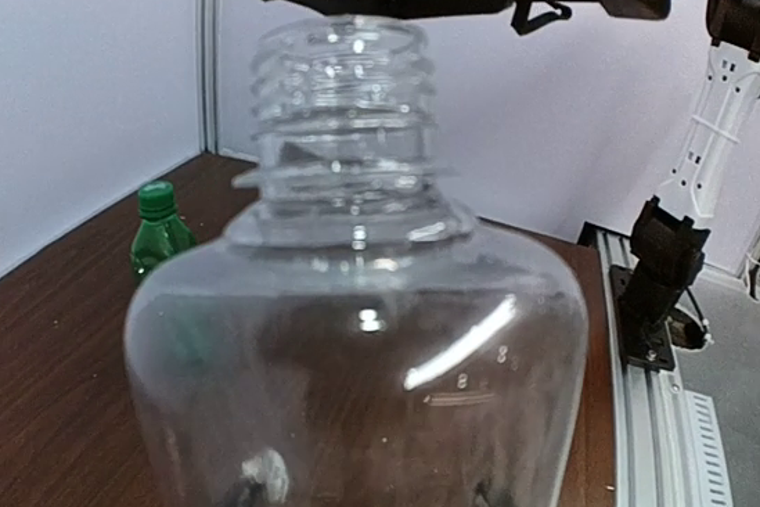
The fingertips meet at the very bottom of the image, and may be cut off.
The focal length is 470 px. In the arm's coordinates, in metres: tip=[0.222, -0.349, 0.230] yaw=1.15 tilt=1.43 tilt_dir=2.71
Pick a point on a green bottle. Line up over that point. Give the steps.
Green bottle: at (164, 237)
Going straight down, the gripper lands: below the image
Error right in the image ≈ -0.155 m
Error up in the image ≈ 0.249 m
Image right, in the arm's axes = (cos(yaw), sin(yaw)) = (cos(1.15), sin(1.15)) = (0.408, 0.913)
Image up, in the arm's axes = (-sin(yaw), cos(yaw)) = (-0.913, 0.408)
Move = error right × image right + error up × image up = -0.155 × (0.408, 0.913) + 0.249 × (-0.913, 0.408) = (-0.291, -0.040) m
New position = tip + move = (0.222, -0.349) + (-0.291, -0.040) = (-0.069, -0.389) m
Distance to move = √((-0.291)² + (-0.040)²) = 0.294 m
Lined up before moving (within 0.02 m)? 0.294 ≥ 0.02, so no
